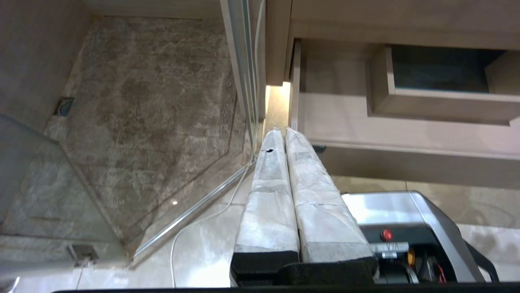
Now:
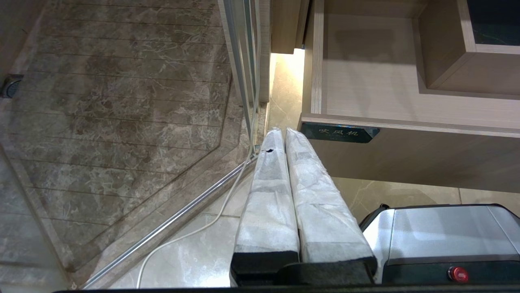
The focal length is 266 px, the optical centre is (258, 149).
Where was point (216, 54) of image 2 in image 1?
[224, 80]
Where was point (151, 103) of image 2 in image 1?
[175, 119]
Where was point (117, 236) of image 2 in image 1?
[154, 220]
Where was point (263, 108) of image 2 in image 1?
[261, 123]
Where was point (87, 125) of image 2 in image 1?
[126, 137]
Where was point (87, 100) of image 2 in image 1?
[125, 118]
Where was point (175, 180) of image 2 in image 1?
[195, 178]
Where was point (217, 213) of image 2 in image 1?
[228, 202]
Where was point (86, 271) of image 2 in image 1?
[134, 244]
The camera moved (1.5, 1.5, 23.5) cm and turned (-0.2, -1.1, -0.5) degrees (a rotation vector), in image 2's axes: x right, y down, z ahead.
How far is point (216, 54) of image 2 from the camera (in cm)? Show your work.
Same point in image 1: (224, 80)
Lens distortion: small
Without the rotation = (224, 80) rotated by (0.2, 1.1, 0.5) degrees = (230, 79)
Shift in y = 79 - 54 = 25 px
Pixels from centre = 79 - 149 = -70 px
Depth = (focal length * move down - pixels from centre * move ahead) / shift = (266 * 1.5 - (-70) * 23.5) / 25 = (399 - (-1645)) / 25 = 2044 / 25 = 81.8 cm
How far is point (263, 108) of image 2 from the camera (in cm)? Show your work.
Same point in image 1: (261, 123)
Lens distortion: small
Without the rotation = (261, 123) rotated by (0.2, 1.1, 0.5) degrees = (266, 122)
Shift in y = 122 - 108 = 14 px
Pixels from centre = 122 - 149 = -27 px
Depth = (focal length * move down - pixels from centre * move ahead) / shift = (266 * 1.5 - (-27) * 23.5) / 14 = (399 - (-634.5)) / 14 = 1033.5 / 14 = 73.8 cm
